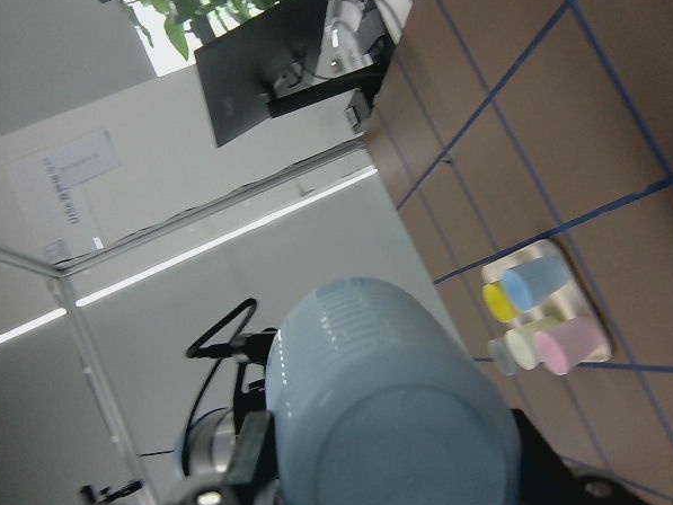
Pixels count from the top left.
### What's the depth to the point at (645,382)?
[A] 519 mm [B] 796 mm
[B] 796 mm

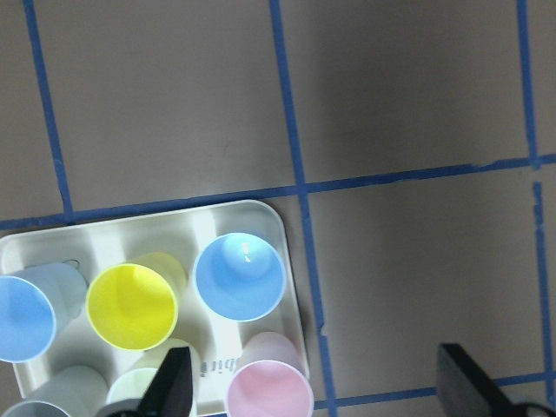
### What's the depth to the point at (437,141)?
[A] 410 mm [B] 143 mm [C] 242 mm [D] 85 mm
[A] 410 mm

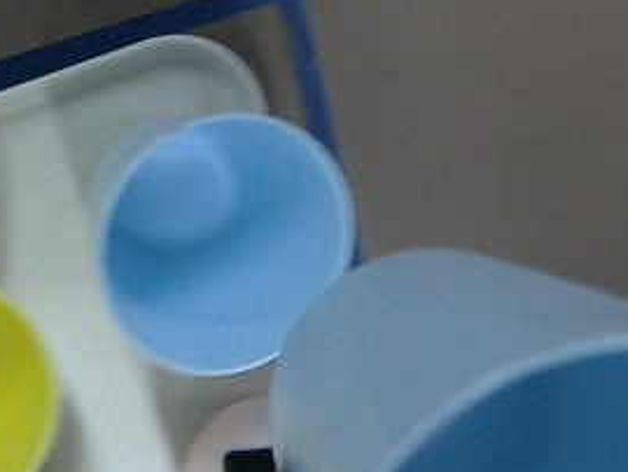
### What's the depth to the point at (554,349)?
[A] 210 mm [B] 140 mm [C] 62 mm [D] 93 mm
[B] 140 mm

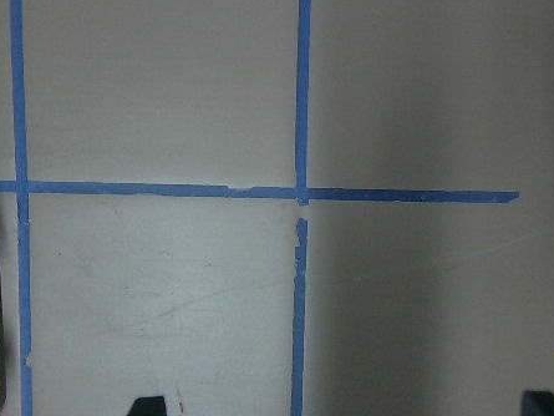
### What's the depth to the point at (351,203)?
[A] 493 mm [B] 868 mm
[A] 493 mm

